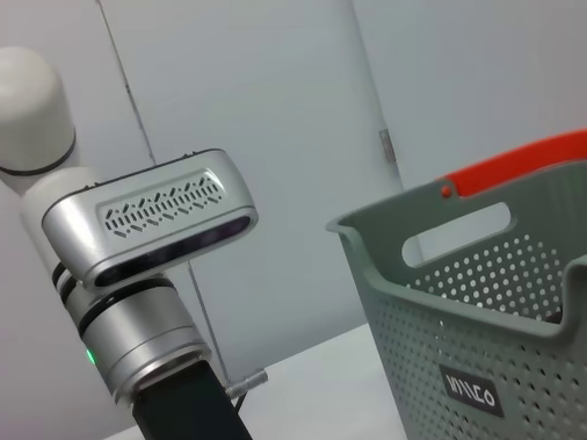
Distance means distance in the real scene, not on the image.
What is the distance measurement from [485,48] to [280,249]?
0.370 meters

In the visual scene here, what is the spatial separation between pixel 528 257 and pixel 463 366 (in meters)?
0.246

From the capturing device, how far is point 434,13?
76.3 cm

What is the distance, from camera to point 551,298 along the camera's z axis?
0.625m

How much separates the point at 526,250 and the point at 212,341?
45.1 centimetres

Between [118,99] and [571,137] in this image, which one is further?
[118,99]

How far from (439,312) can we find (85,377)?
612 mm

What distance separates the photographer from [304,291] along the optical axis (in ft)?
3.068

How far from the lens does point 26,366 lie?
869 millimetres

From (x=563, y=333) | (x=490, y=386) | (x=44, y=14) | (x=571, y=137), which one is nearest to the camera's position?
(x=563, y=333)

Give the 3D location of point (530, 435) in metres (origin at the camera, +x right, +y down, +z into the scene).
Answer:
(0.123, 0.112, 0.365)

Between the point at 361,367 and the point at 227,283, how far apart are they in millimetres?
232

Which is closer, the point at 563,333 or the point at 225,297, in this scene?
the point at 563,333

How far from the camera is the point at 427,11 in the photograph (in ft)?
2.534

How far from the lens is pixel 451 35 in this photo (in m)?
0.749

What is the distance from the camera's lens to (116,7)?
861 millimetres

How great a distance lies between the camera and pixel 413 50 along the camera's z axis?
816 millimetres

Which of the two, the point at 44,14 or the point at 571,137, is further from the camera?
the point at 44,14

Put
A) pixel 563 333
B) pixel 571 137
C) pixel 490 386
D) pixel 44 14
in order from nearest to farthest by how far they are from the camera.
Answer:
pixel 563 333
pixel 490 386
pixel 571 137
pixel 44 14

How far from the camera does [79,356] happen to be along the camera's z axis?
0.879m

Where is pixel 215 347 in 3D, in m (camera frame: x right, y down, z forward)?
(-0.101, 0.166, 0.917)

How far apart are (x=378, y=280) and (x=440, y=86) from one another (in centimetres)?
38.6

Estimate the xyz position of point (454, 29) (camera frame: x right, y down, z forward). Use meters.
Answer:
(0.170, -0.202, 0.742)
